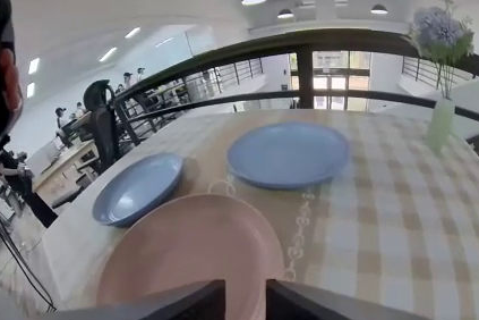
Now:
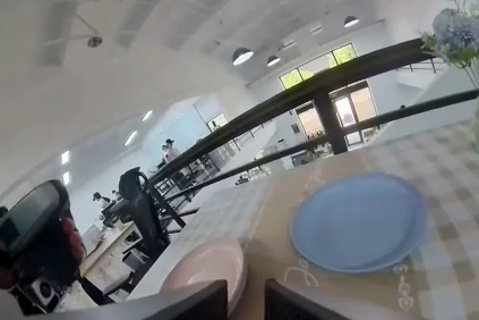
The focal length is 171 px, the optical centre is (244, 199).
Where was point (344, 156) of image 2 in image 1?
[306, 111]
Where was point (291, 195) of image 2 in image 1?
[243, 129]
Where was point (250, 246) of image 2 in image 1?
[191, 161]
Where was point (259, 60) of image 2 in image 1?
[271, 9]
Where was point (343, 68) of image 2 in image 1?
[333, 33]
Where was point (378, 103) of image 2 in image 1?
hidden
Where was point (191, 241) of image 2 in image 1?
[141, 155]
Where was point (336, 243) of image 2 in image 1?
[263, 167]
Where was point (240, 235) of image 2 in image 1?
[187, 152]
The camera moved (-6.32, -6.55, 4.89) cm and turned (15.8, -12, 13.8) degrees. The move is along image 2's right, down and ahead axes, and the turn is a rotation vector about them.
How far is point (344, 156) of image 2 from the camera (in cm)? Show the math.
Match in image 1: (306, 111)
Lens distortion: too large to triangulate
Depth by eye ≈ 51.0 cm
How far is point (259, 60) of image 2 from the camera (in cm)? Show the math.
Match in image 1: (271, 9)
Lens distortion: too large to triangulate
Depth by eye ≈ 541.0 cm
